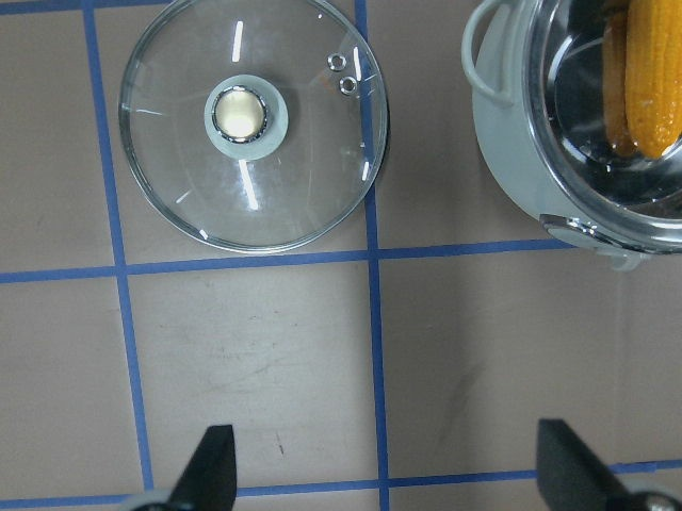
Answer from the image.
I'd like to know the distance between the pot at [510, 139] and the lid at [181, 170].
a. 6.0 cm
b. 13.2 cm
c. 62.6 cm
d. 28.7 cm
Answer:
d. 28.7 cm
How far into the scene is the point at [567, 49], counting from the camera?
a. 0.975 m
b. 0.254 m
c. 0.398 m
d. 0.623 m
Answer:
c. 0.398 m
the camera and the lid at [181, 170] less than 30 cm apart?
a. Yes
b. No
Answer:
b. No
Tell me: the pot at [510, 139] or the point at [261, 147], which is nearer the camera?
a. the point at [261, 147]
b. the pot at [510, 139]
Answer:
b. the pot at [510, 139]
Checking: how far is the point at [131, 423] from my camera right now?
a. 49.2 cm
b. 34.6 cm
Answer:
a. 49.2 cm
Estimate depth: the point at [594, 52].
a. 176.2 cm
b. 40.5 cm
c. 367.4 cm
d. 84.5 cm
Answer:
b. 40.5 cm
